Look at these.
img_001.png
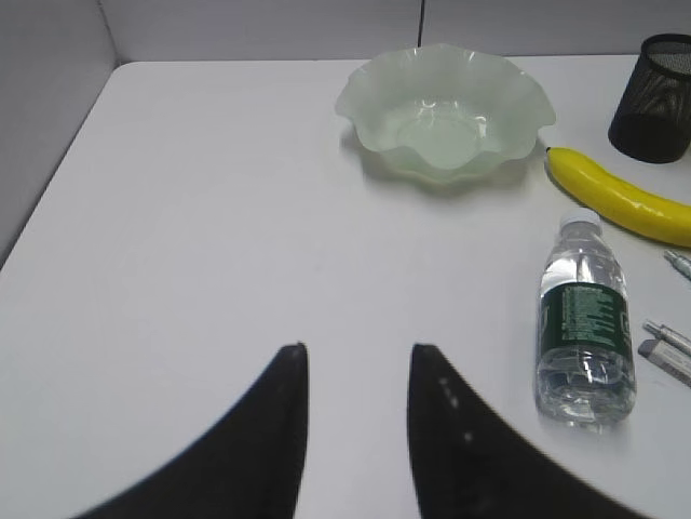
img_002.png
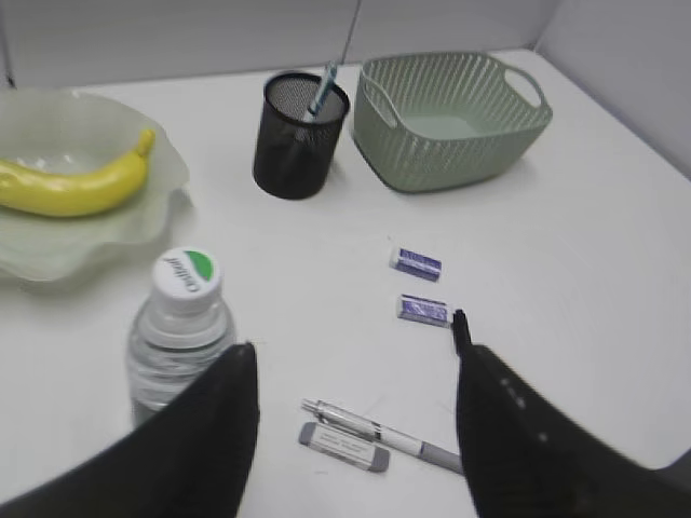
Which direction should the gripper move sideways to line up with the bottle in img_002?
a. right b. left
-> b. left
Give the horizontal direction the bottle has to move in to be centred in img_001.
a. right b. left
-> b. left
